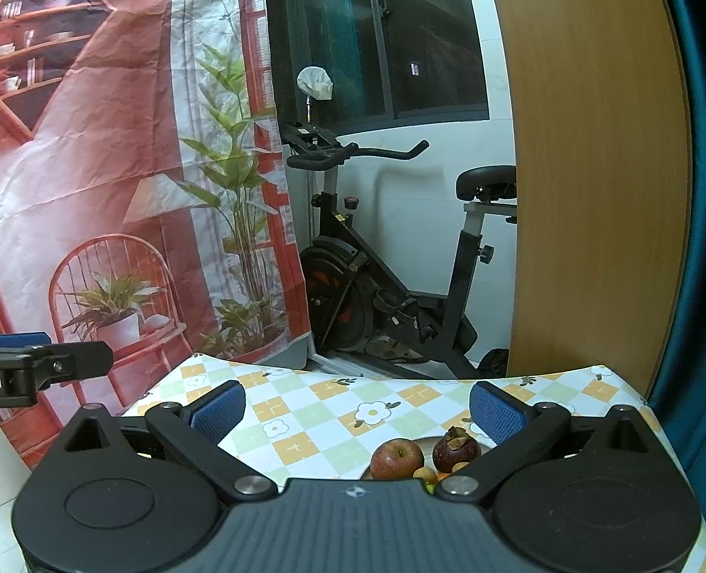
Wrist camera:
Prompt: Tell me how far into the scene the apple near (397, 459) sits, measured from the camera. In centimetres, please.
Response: Around 35.1 centimetres.

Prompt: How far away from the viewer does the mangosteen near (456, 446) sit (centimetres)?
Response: It's about 35.5 centimetres away.

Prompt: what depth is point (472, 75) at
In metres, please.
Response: It's about 1.097 metres away.

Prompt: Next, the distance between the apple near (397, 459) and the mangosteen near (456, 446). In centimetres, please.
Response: Roughly 6.8 centimetres.

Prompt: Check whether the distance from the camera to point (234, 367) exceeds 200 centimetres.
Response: No

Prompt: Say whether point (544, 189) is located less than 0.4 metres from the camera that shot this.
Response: No

